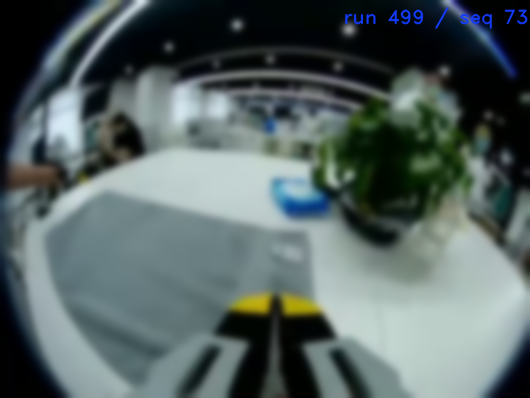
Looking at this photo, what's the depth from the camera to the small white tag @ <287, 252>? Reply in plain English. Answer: The camera is separated from the small white tag @ <287, 252> by 28.1 cm.
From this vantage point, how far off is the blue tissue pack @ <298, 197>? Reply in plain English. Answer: Measured from the camera, the blue tissue pack @ <298, 197> is 39.1 cm away.
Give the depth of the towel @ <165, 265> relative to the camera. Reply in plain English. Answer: Along the camera's viewing axis, the towel @ <165, 265> is 21.9 cm out.
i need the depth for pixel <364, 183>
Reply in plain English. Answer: From the lens, pixel <364, 183> is about 26.2 cm away.
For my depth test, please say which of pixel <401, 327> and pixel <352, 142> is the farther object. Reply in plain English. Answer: Depth comparison of pixel <401, 327> and pixel <352, 142>: the farther is pixel <352, 142>.
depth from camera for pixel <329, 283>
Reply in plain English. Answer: Seen from the camera, pixel <329, 283> lies at a depth of 22.8 cm.
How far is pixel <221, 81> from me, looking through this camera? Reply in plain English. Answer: In camera coordinates, pixel <221, 81> has a depth of 477.3 cm.
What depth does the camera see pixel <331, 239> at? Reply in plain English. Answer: Along the camera's viewing axis, pixel <331, 239> is 32.6 cm out.
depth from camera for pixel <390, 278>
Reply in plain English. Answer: The estimated depth of pixel <390, 278> from the camera is 23.2 cm.
